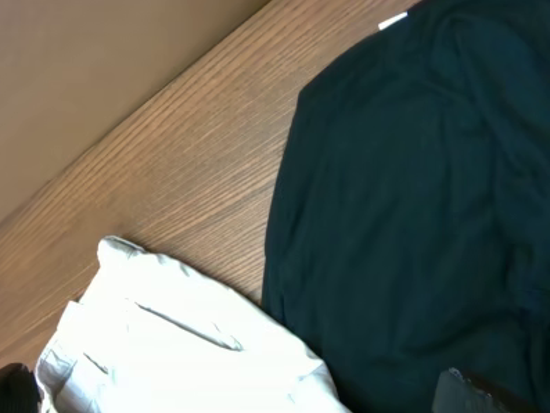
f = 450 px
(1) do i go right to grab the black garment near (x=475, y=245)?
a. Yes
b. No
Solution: a. Yes
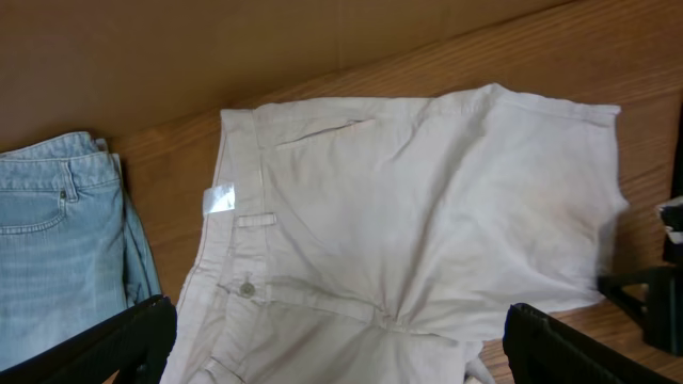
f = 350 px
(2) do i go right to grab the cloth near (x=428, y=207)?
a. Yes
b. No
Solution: a. Yes
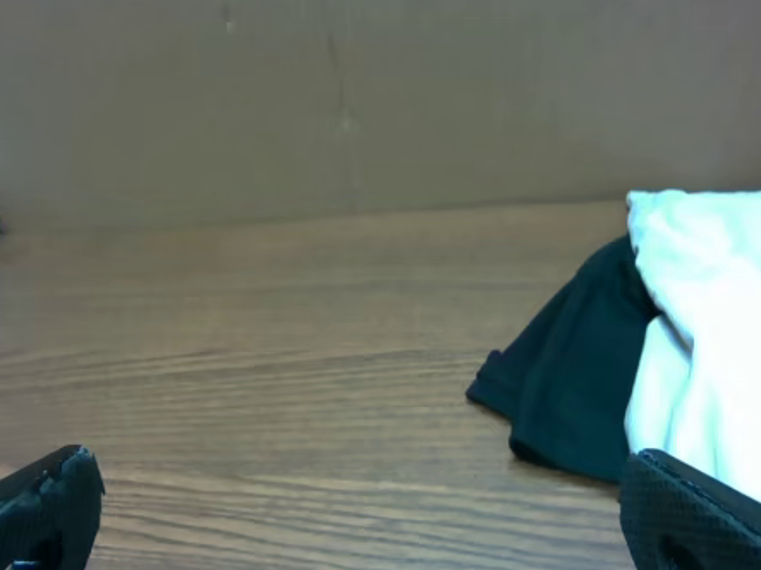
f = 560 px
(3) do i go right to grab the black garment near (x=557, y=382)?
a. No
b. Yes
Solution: b. Yes
